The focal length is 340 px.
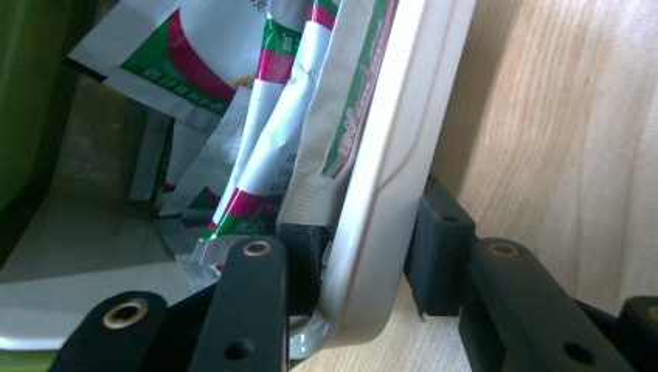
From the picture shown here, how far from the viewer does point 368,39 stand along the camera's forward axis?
81mm

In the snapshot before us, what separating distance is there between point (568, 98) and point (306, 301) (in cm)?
9.6

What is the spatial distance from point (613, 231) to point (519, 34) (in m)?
0.07

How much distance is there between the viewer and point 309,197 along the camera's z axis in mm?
84

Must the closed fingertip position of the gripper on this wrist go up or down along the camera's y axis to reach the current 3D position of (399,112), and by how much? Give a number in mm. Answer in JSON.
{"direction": "up", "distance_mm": 25}

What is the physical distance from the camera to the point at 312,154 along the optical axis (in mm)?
82

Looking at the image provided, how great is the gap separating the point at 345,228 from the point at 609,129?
0.252 feet

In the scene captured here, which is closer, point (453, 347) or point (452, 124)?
point (453, 347)

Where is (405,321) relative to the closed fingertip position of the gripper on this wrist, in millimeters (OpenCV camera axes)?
(20, 45, 17)

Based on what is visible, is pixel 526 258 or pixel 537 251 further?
pixel 537 251

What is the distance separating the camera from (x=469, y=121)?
12.5 centimetres

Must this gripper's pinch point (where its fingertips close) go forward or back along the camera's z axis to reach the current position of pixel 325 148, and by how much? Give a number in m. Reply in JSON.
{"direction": "back", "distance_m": 0.031}

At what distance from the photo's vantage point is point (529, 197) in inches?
4.07

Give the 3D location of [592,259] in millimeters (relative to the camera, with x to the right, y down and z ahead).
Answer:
(69, 19, 88)

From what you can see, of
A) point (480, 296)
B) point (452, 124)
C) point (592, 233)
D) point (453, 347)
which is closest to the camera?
point (480, 296)

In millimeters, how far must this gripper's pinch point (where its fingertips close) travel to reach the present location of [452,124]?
52

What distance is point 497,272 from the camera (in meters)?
0.06

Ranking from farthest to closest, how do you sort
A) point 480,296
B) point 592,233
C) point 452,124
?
point 452,124 > point 592,233 > point 480,296

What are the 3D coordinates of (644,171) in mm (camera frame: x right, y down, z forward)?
(78, -4, 83)

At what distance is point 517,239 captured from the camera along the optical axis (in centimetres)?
10.4

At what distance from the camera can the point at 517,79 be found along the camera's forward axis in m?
0.11

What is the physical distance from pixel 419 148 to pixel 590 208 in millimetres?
51

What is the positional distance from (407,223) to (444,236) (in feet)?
0.04

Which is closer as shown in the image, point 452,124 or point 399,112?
point 399,112

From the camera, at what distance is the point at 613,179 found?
8.8 cm

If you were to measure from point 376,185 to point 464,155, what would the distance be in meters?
0.06

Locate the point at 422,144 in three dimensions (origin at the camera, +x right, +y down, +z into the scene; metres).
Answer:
(0.023, -0.010, 0.084)
